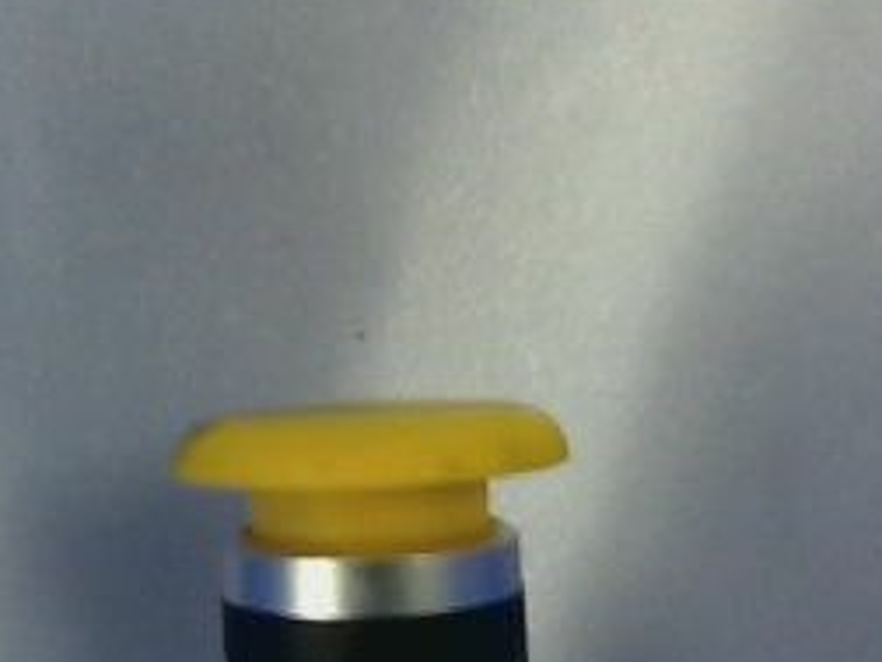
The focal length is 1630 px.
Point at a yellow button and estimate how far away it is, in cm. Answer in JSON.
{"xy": [341, 478], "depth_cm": 14.9}
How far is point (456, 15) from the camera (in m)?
0.19
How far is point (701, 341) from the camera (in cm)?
19.1
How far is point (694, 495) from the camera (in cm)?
19.5
